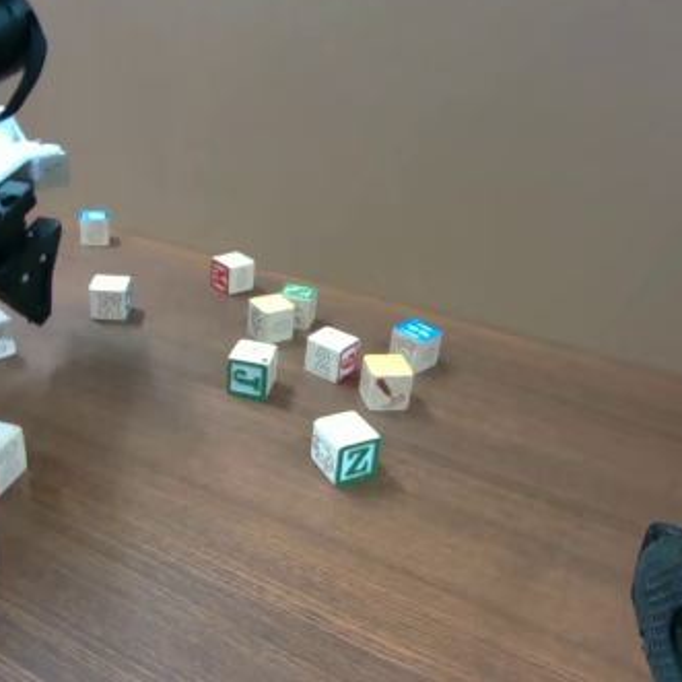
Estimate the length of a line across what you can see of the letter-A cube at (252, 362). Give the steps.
True size ≈ 3.8 cm
Edge pixels: (248, 396), (255, 343)
Size in pixels = √((255 - 248)² + (396 - 343)²) = 53 px
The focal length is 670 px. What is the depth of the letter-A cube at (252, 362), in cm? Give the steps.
Depth = focal length × true size / size in pixels = 670 × 3.8 / 53 = 48.0 cm
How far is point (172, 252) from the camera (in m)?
0.729
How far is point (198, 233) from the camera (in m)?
0.741
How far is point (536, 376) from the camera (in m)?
0.549
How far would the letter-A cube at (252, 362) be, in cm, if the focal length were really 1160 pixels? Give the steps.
Depth = focal length × true size / size in pixels = 1160 × 3.8 / 53 = 83.2 cm
